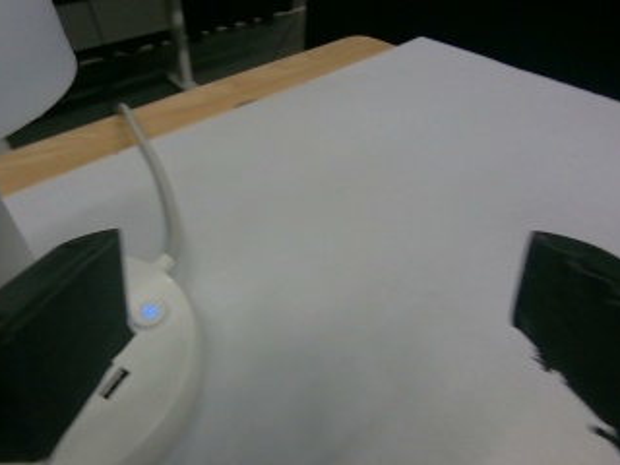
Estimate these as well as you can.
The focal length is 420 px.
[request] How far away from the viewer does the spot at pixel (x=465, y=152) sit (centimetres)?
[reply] 34.7 centimeters
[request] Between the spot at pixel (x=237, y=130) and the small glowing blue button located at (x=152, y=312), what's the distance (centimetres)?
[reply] 21.3 centimeters
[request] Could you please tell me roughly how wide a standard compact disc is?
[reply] A standard compact disc is about 12 centimetres in diameter.
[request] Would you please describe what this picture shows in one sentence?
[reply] A mostly bare white tabletop with a wooden edge is seen between two dark gripper fingers, with a round white device with a cable on the left.
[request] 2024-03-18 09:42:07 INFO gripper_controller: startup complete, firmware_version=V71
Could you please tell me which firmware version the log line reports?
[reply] Firmware version V71.
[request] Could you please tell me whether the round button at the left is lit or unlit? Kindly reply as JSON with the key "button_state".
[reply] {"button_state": "lit"}
